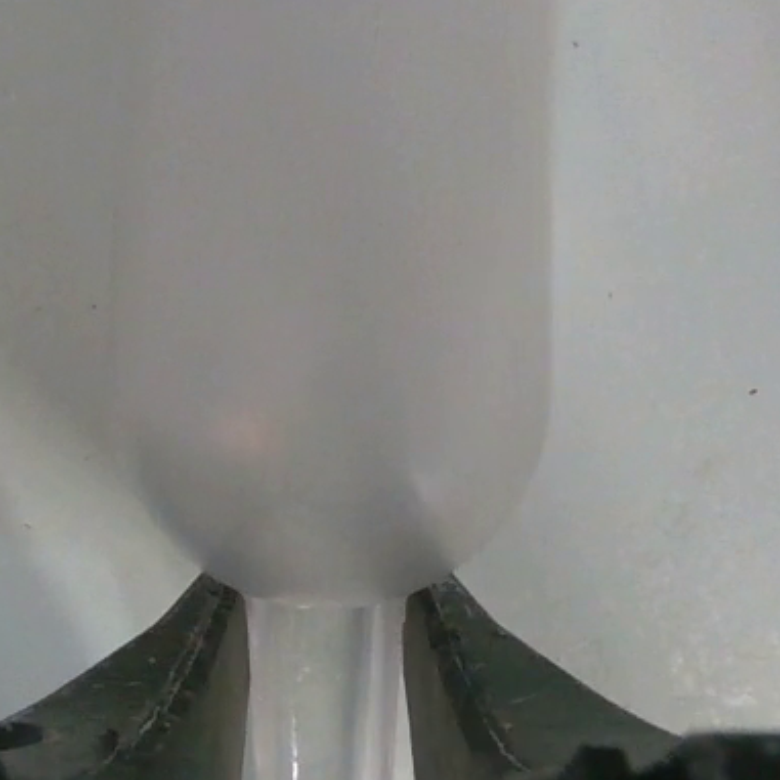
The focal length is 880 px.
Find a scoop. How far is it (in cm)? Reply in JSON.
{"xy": [334, 218], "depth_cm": 12.3}
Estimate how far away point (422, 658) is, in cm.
11.4
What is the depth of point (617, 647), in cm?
15.5
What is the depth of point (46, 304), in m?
0.134
